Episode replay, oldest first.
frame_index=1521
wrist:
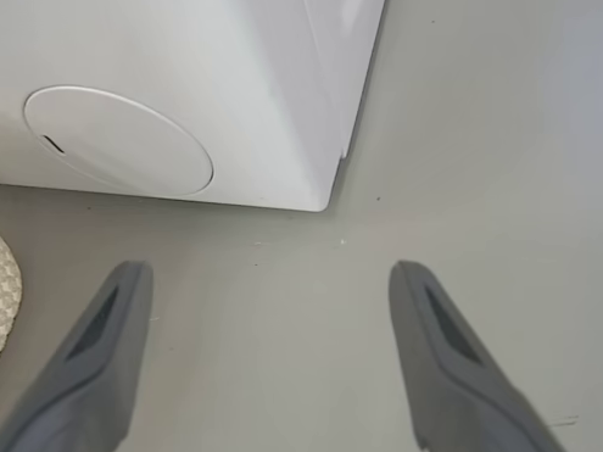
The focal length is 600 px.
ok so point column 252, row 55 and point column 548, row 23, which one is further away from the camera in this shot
point column 548, row 23
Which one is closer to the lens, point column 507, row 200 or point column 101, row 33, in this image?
point column 101, row 33
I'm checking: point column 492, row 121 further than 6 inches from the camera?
Yes
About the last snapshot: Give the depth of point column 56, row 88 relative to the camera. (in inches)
10.5
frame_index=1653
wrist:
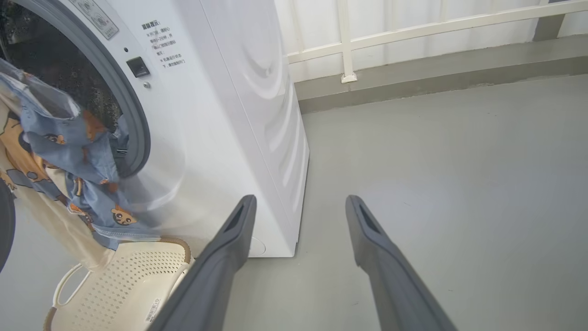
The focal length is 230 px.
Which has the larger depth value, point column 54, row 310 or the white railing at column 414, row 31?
white railing at column 414, row 31
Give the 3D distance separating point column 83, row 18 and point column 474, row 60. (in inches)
46.3
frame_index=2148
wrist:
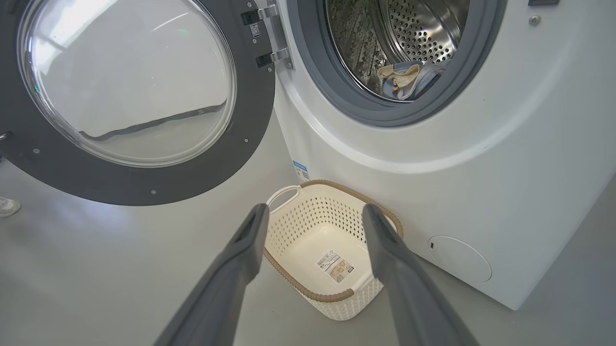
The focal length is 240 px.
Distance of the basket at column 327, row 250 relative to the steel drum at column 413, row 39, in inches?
22.0
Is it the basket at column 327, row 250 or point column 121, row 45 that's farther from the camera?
basket at column 327, row 250
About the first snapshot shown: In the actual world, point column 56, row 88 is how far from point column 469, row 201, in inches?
8.5
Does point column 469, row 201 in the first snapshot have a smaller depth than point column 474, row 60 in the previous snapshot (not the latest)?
Yes
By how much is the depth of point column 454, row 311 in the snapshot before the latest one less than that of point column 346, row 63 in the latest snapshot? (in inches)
4.6
